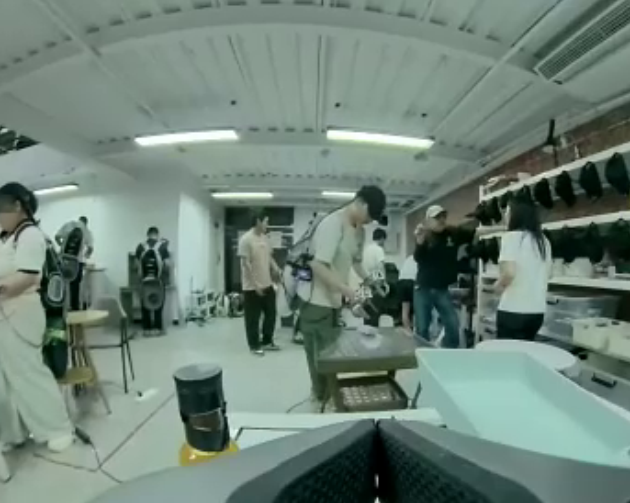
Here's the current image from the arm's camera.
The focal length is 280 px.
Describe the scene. Several people are standing and working in a bright room with a white ribbed ceiling and long strip lights. Some of them wear backpack-like gear, and one in a dark cap leans over a table in the middle. Shelves with rows of dark items line the brick wall on the right, and a pale blue-green tray sits in the foreground.
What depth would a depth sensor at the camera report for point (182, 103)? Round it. approx. 3.2 metres
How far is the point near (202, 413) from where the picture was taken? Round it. approx. 0.2 metres
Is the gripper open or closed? The gripper looks closed, with its two dark jaws meeting at the bottom of the view.
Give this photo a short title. People at work in a busy workshop
